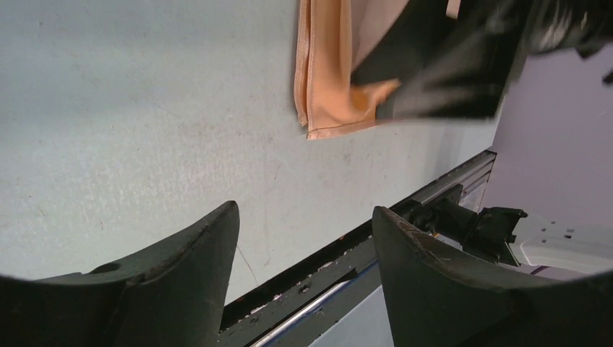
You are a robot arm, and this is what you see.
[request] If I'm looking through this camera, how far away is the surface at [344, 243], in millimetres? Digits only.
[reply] 399
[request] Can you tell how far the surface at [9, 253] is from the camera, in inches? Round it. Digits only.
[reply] 6
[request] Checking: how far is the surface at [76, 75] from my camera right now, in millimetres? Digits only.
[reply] 154
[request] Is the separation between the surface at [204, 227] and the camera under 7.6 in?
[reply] yep
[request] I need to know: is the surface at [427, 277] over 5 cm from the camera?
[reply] yep
